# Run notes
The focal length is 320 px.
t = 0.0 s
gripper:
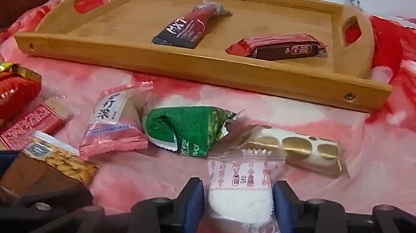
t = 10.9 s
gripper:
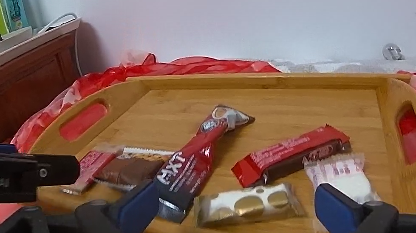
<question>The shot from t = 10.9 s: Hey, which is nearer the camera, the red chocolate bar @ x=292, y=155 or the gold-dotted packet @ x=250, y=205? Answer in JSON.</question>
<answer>{"value": "gold-dotted packet"}</answer>
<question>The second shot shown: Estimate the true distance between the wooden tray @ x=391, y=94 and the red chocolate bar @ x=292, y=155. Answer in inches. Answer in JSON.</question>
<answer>{"value_in": 5.6}</answer>
